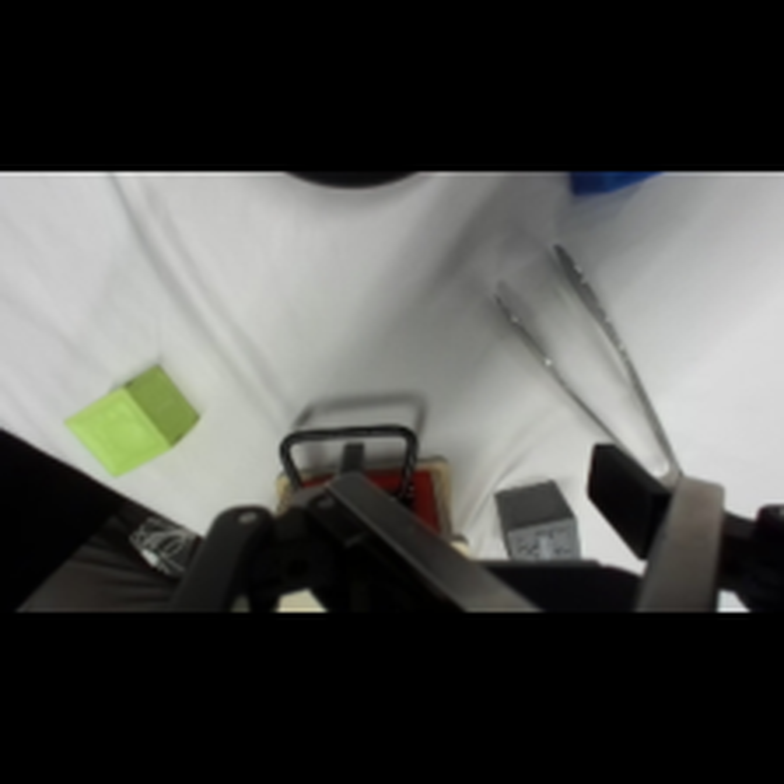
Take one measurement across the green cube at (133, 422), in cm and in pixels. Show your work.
Real span: about 5.3 cm
Opposite edges: (116, 394), (155, 456)
Span in the image = sqrt((155 - 116)^2 + (456 - 394)^2) = 73 px
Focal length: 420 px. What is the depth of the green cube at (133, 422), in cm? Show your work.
Depth = focal length * real span / span in the image = 420 * 5.3 / 73 = 30.5 cm
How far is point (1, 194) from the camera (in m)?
0.298
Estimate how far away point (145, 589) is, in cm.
65.8
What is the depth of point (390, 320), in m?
0.331
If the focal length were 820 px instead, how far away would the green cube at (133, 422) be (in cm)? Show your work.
Depth = focal length * real span / span in the image = 820 * 5.3 / 73 = 59.5 cm
